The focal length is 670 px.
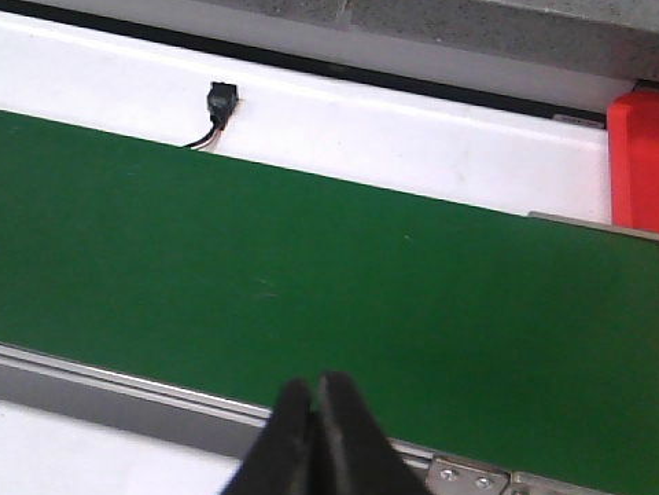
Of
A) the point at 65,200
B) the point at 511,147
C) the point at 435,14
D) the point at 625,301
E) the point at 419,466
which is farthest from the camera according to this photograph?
the point at 511,147

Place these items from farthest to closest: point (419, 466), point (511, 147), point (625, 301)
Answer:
point (511, 147) → point (625, 301) → point (419, 466)

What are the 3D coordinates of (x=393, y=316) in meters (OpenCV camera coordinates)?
(0.031, 0.034, 0.328)

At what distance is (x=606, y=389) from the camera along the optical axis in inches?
12.18

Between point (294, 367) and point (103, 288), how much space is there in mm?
104

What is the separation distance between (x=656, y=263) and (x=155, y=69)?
384 millimetres

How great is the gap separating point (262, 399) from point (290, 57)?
331 mm

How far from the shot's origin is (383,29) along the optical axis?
48.6cm

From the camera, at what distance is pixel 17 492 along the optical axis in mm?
338

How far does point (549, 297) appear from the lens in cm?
33.8

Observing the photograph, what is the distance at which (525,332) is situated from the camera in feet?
1.068

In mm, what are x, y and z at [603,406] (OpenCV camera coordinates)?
(122, 71, 304)

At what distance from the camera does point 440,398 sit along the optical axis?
0.993 feet

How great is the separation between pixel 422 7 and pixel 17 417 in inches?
14.14

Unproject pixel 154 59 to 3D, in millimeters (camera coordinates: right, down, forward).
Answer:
(-140, -150, 537)

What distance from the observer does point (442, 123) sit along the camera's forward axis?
0.514 m

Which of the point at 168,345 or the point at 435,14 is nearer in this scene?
the point at 168,345

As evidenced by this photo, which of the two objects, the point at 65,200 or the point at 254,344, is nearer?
the point at 254,344

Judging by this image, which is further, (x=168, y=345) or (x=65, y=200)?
(x=65, y=200)

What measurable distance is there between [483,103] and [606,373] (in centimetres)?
27.3

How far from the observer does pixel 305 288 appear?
337mm

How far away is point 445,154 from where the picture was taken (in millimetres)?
494

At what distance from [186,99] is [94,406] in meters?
0.260
